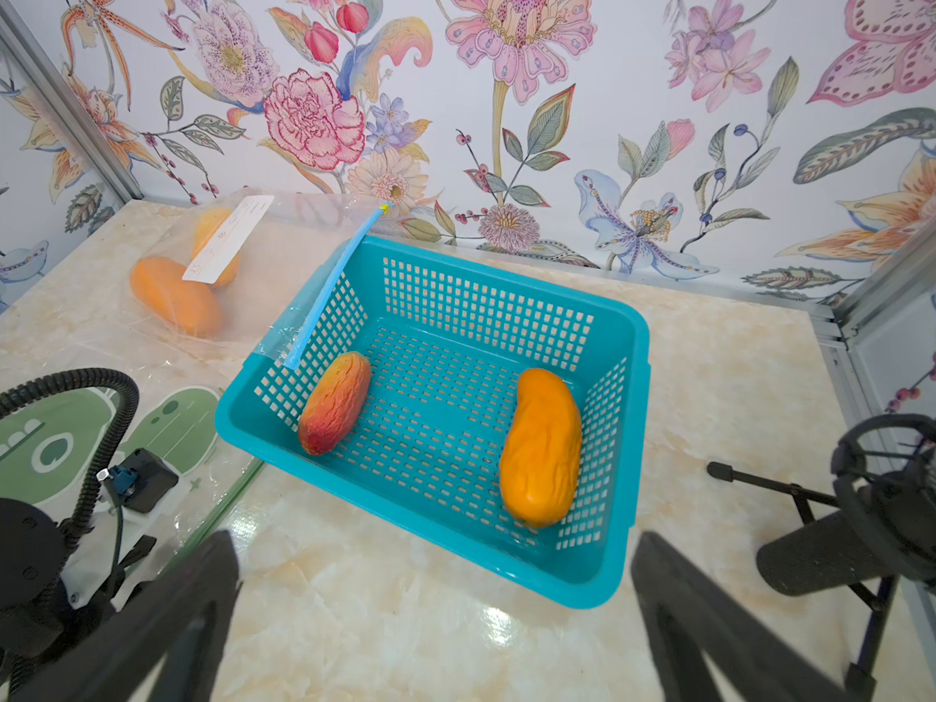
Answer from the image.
Question: To make space for a caption beside the orange mango at (x=542, y=446), away from the reddish mango at (x=334, y=402), should the image be padded on the right or left edge?
Answer: right

Question: Would the teal basket at (x=642, y=390) appear on the left or right if this photo were shown mirrored?
Answer: left

Question: After giving the photo a quarter turn to the right, is the gripper below or above the reddish mango at (x=334, y=402)?
Answer: below

Question: If an object at the centre and the teal basket at (x=642, y=390) were listed from right to left, would the teal basket at (x=642, y=390) be listed after or before the centre object?
Answer: before

